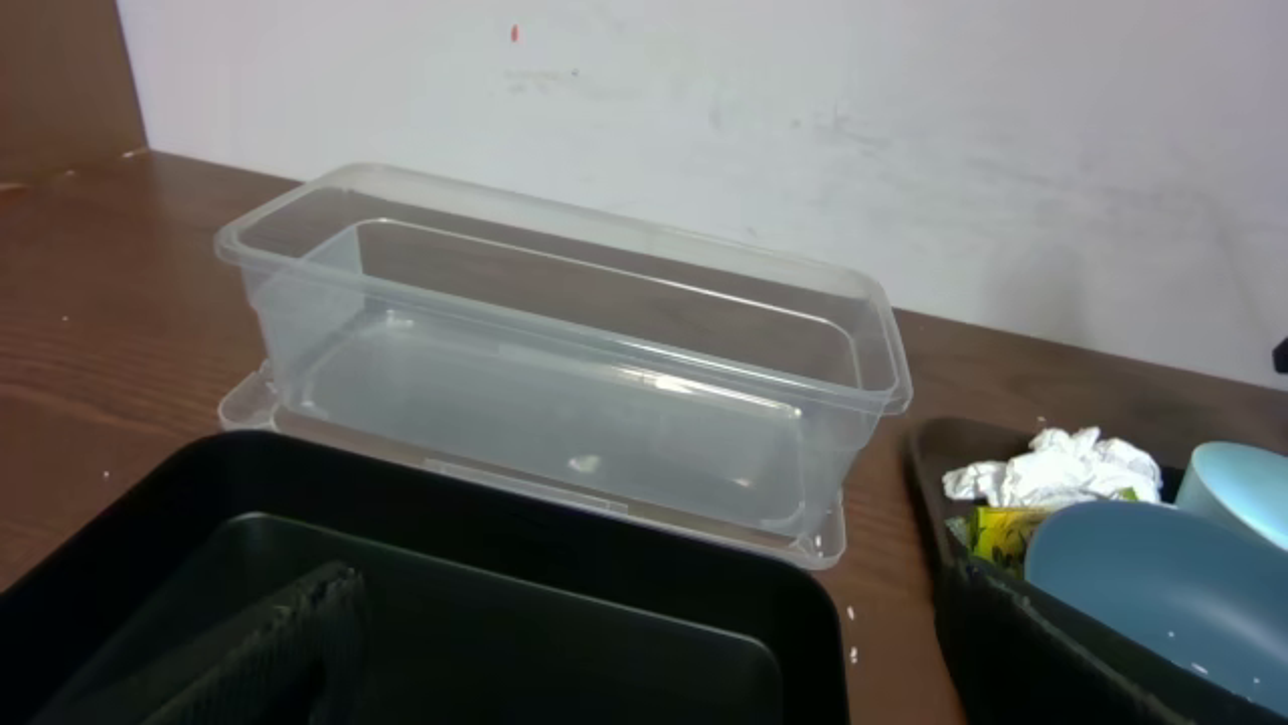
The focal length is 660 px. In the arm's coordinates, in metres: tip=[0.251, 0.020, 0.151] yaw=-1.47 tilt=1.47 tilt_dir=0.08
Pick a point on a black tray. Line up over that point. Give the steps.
Black tray: at (556, 615)
Going straight down, the gripper lands: below the image
Error right in the image ≈ -0.007 m
Error up in the image ≈ 0.115 m
Image right, in the arm's axes = (cos(yaw), sin(yaw)) = (cos(-1.47), sin(-1.47)) = (0.101, -0.995)
Image up, in the arm's axes = (-sin(yaw), cos(yaw)) = (0.995, 0.101)
Move = error right · image right + error up · image up = -0.007 · (0.101, -0.995) + 0.115 · (0.995, 0.101) = (0.114, 0.019) m
Goal = tip + move = (0.251, 0.020) + (0.114, 0.019) = (0.365, 0.039) m
Distance to move = √(0.114² + 0.019²) = 0.116 m
Lined up before the move (within 0.02 m)? 0.116 ≥ 0.02, so no
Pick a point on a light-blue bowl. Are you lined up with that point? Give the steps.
Light-blue bowl: at (1142, 564)
Going straight down, the gripper lands: below the image
Error right in the image ≈ 0.275 m
Error up in the image ≈ 0.157 m
Image right, in the arm's axes = (cos(yaw), sin(yaw)) = (cos(-1.47), sin(-1.47)) = (0.101, -0.995)
Image up, in the arm's axes = (-sin(yaw), cos(yaw)) = (0.995, 0.101)
Move = error right · image right + error up · image up = 0.275 · (0.101, -0.995) + 0.157 · (0.995, 0.101) = (0.184, -0.258) m
Goal = tip + move = (0.251, 0.020) + (0.184, -0.258) = (0.435, -0.238) m
Distance to move = √(0.184² + (-0.258)²) = 0.317 m
Lined up (within 0.02 m)? 0.317 ≥ 0.02, so no
